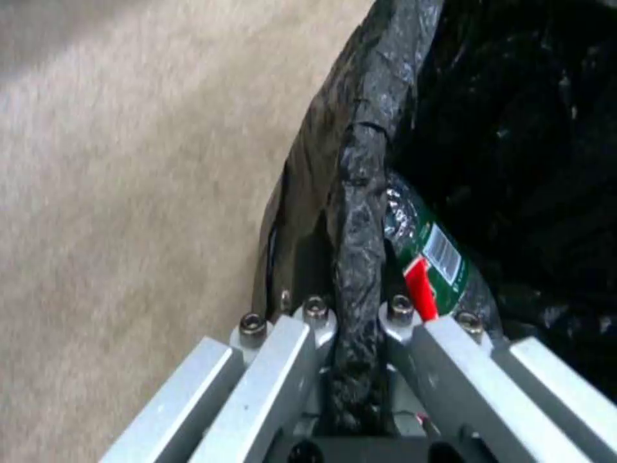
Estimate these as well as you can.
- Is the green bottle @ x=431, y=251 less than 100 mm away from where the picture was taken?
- Nope
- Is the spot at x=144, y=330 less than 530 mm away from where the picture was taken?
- Yep
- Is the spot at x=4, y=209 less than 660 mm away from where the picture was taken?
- Yep
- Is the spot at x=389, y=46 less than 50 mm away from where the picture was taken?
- Nope
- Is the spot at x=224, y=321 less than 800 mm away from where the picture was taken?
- Yep
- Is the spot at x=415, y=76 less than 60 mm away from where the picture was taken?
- Nope
